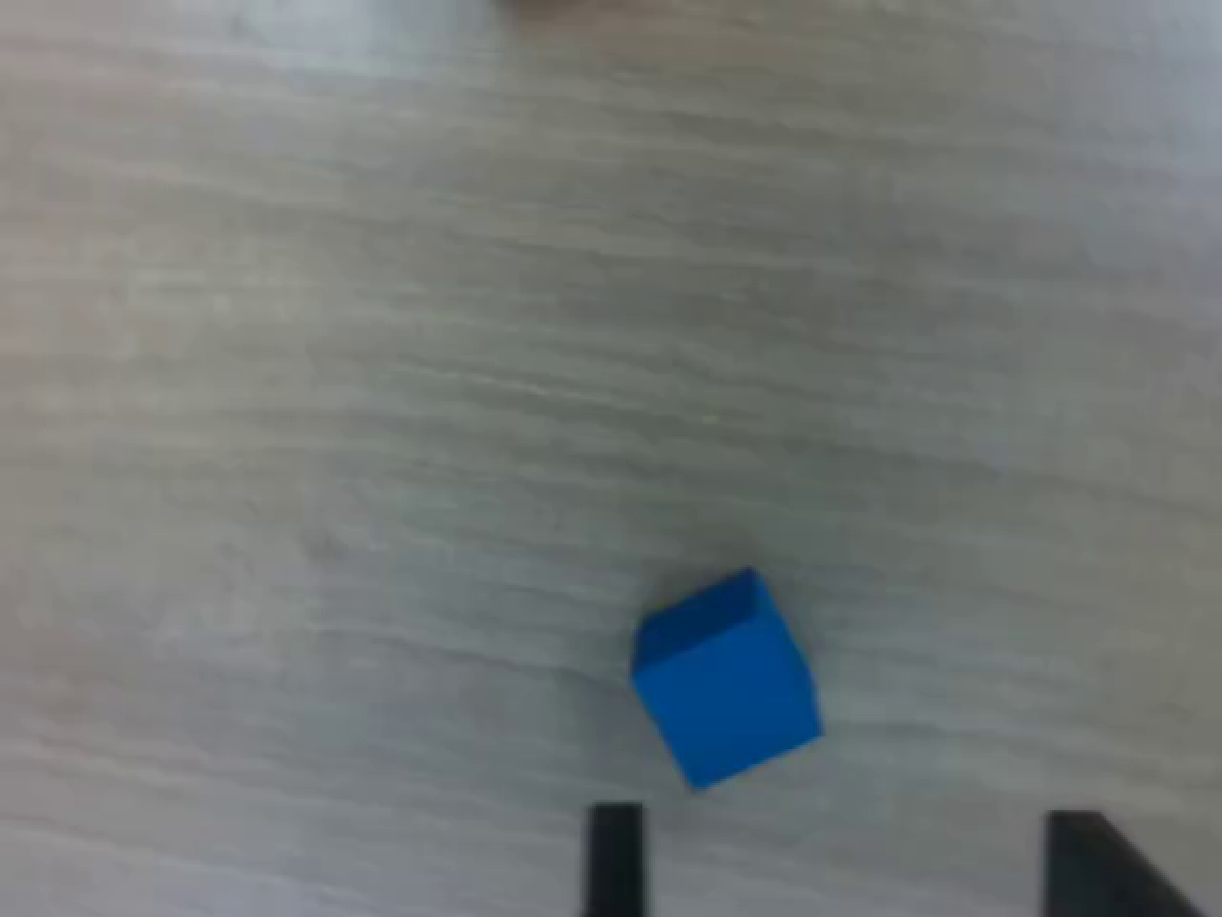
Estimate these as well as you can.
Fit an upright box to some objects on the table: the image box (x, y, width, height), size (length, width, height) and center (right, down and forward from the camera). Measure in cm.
blue cube: [632, 569, 191, 220]; [2.7, 2.6, 2.6]; [2.2, 3.8, 21.4] cm

